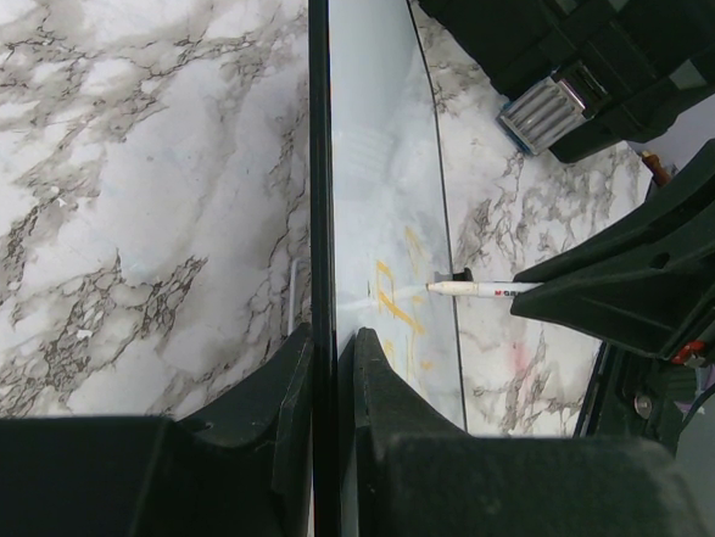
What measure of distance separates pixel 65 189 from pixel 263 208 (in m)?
0.133

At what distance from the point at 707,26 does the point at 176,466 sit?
55.7 cm

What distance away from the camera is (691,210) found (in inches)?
8.70

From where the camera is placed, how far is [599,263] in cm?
24.1

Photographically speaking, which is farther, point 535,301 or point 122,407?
point 122,407

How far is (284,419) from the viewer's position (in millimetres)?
81

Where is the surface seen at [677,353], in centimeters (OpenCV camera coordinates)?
(16.5, 4.4, 24.3)

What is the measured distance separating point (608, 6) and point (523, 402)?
0.371 m

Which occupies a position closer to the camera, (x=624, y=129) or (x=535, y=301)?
(x=535, y=301)

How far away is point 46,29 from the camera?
0.326m

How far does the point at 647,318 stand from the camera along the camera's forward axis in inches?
9.63

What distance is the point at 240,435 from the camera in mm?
68

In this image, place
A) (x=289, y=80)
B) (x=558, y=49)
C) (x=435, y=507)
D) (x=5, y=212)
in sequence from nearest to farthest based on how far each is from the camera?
1. (x=435, y=507)
2. (x=5, y=212)
3. (x=289, y=80)
4. (x=558, y=49)

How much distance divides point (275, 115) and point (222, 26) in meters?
0.086

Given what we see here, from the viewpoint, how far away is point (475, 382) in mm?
429

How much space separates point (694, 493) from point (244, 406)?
2.127ft

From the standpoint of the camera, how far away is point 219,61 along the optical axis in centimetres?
38.8

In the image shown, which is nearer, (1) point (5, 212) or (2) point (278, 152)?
(1) point (5, 212)

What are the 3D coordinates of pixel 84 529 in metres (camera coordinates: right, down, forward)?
(-0.017, 0.017, 0.029)

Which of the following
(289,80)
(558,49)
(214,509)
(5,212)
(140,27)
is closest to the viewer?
(214,509)

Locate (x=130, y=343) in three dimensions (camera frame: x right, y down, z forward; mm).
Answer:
(-143, 48, 297)

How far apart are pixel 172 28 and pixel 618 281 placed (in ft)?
1.194

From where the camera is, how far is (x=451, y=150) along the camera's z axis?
50.0cm
